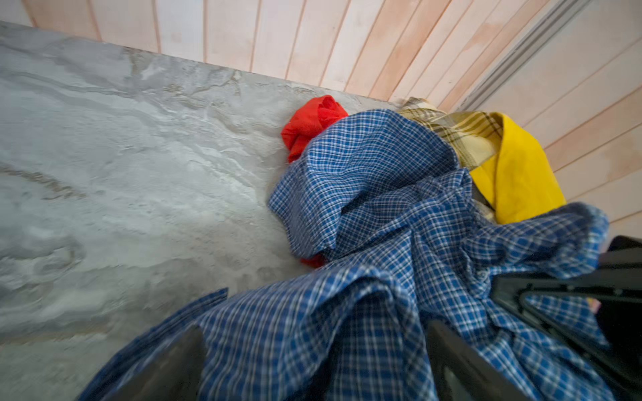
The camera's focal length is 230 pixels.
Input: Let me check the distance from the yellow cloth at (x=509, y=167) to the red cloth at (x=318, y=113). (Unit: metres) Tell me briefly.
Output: Best guess: 0.255 metres.
